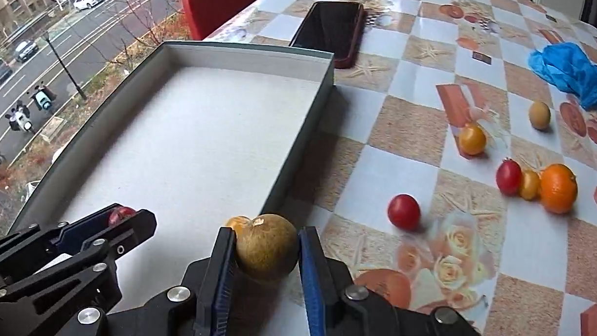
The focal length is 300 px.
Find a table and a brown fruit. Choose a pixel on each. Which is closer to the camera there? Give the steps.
Table: pixel (396, 140), depth ≈ 22.8 cm
Brown fruit: pixel (267, 246), depth ≈ 10.9 cm
Comparison: 10.9 < 22.8
Closer to the camera: brown fruit
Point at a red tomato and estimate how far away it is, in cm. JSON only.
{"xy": [404, 211], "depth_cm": 17.1}
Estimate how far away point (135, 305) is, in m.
0.175
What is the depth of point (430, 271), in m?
0.159
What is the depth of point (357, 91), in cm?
27.2
